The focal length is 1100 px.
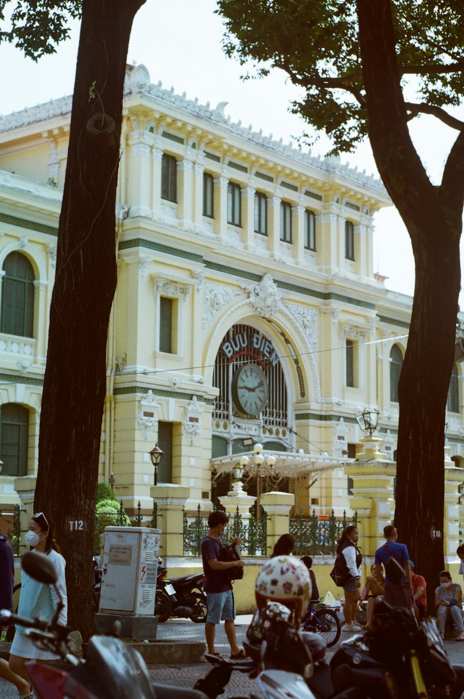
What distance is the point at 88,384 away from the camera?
36.0 ft

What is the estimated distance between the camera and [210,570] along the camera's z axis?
11.9m

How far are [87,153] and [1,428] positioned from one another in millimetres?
21702

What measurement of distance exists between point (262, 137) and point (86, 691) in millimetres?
36466

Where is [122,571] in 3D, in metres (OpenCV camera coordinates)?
(-1.24, 2.51, 12.37)

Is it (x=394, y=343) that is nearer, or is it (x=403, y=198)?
(x=403, y=198)

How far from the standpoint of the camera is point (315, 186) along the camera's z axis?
41750 mm

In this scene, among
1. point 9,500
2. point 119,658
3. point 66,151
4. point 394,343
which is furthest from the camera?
point 394,343

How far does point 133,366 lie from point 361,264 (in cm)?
1347

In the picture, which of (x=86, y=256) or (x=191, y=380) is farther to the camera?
(x=191, y=380)

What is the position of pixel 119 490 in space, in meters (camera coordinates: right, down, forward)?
(-3.40, 4.28, 33.22)

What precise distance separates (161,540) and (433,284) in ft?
28.2

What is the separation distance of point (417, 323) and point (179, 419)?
22.2 metres

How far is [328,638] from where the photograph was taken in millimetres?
15408

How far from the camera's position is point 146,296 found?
113ft

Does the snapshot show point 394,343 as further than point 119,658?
Yes

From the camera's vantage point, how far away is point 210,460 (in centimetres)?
3572

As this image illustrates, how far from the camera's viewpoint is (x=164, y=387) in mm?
34406

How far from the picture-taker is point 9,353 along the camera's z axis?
106 feet

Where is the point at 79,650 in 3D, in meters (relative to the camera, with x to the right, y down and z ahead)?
(-1.46, 2.89, 10.48)

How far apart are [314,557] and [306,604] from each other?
17.1m

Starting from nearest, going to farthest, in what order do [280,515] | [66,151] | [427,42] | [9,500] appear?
[427,42]
[280,515]
[9,500]
[66,151]

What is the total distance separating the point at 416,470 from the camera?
12.9 meters
